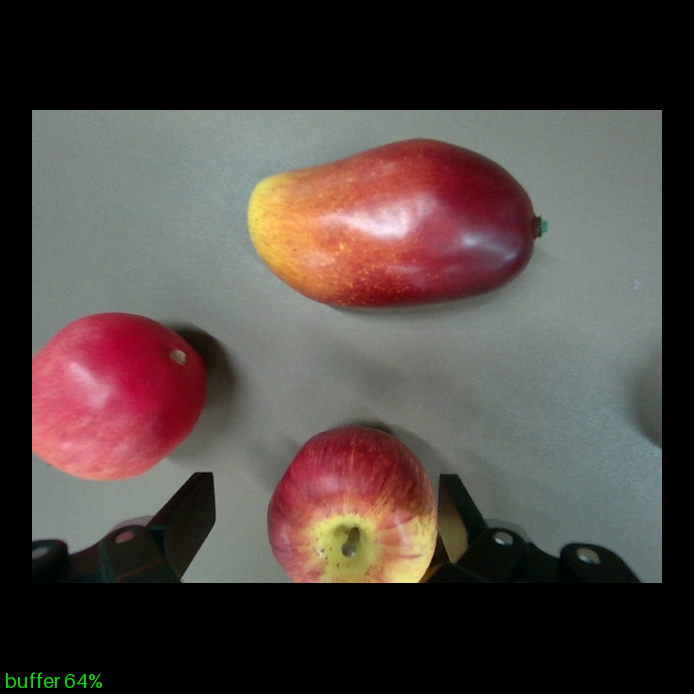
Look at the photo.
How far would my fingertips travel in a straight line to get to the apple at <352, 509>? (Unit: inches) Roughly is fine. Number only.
1

